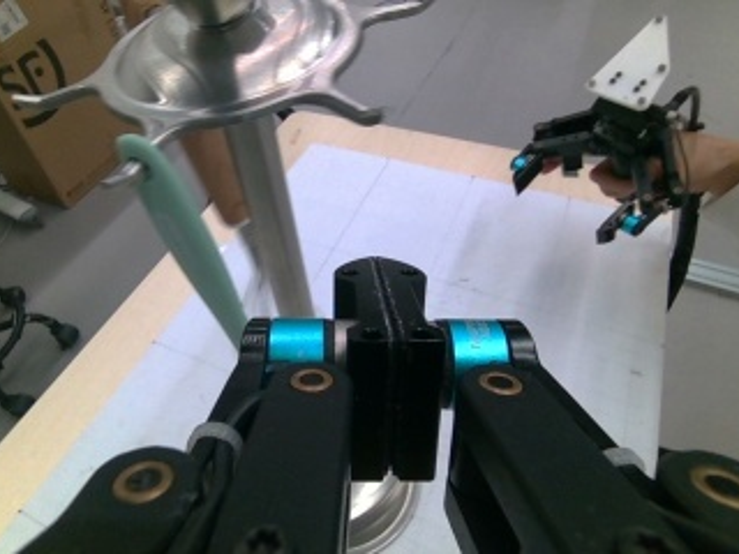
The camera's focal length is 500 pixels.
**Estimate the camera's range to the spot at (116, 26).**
1609 mm

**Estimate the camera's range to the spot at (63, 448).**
465 mm

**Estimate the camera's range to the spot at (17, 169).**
1557 mm

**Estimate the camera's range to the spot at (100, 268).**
1454 mm

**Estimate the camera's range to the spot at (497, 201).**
674 mm

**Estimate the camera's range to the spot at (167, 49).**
149 mm

